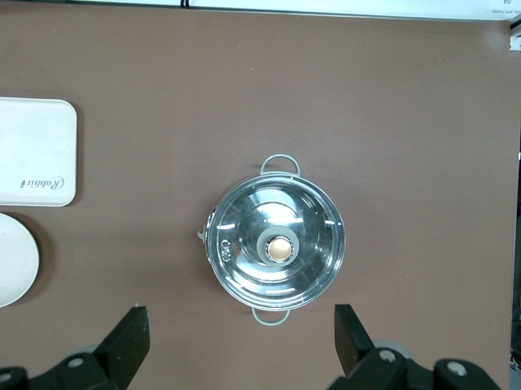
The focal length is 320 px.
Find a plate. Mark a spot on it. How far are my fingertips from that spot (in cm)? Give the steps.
Where the fingertips would meet: pixel (241, 310), depth: about 16.4 cm
Plate: pixel (12, 260), depth: about 64.3 cm
Forward = object depth - fingertip depth = 64.3 - 16.4 = 47.9 cm
Right of the fingertips: about -50.4 cm
Down from the fingertips: about 7.3 cm
Distance = sqrt(forward^2 + right^2 + down^2) = sqrt(47.9^2 + (-50.4)^2 + 7.3^2) = 69.9 cm
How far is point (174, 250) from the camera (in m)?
0.67
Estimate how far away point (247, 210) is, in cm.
62.6
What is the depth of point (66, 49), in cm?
64.3
